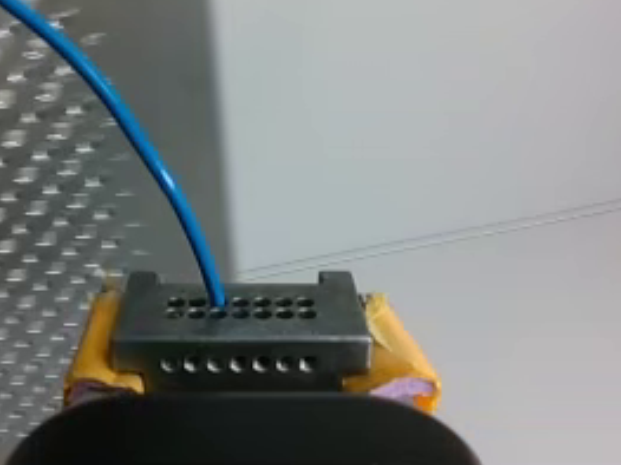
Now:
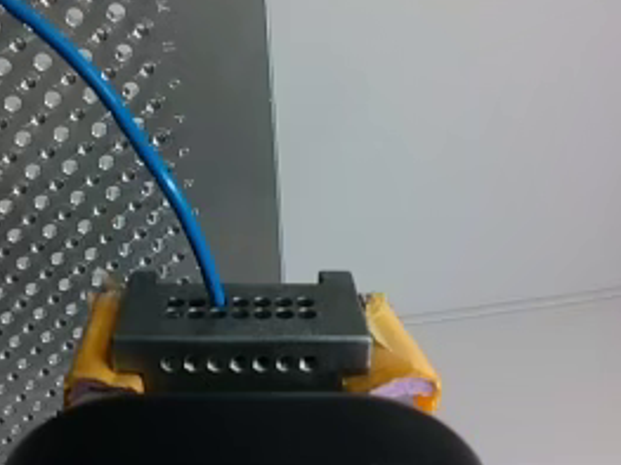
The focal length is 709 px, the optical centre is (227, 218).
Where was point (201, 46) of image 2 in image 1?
out of view
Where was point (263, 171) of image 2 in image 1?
[192, 65]
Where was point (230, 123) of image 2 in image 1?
[144, 1]
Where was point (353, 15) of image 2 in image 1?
out of view
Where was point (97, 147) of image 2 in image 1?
out of view
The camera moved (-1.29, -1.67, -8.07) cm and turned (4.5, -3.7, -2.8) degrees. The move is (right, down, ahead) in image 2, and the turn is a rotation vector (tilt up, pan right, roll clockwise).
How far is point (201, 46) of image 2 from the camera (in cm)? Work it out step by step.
In image 1: out of view, so can't triangulate
Depth by eye: about 35.5 cm
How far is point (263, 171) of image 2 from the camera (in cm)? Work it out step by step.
In image 1: (192, 65)
Lens distortion: small
Without the rotation = (192, 65) rotated by (-4.5, 3.7, 2.8) degrees = (244, 122)
Disparity in y = 122 - 171 = -49 px
Pixels from centre = 122 - 218 = -96 px
Depth = (focal length * move down - pixels from centre * move ahead) / disparity = (709 * (-1.67) - (-96) * (-8.07)) / (-49) = (-1184.03 - 774.72) / (-49) = -1958.75 / (-49) = 40.0 cm
